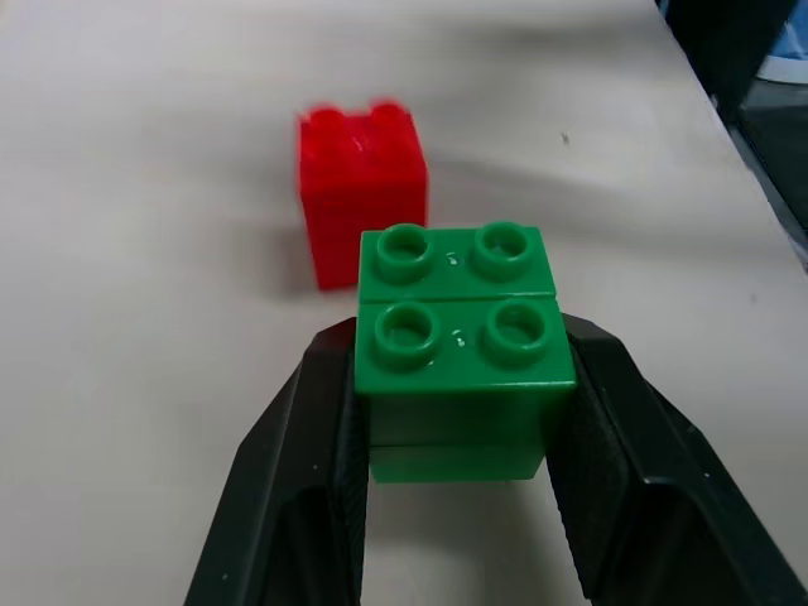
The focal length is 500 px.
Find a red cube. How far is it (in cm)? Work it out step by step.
Location: (362, 167)
Opposite edges: (300, 199), (425, 189)
Span in the image = √((425 − 300)² + (199 − 189)²) = 125 px
True span ≈ 2.9 cm
Depth = focal length × true span / span in the image = 500 × 2.9 / 125 = 11.6 cm
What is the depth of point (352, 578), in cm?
6.7
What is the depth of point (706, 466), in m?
0.061
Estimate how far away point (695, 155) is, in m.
0.178
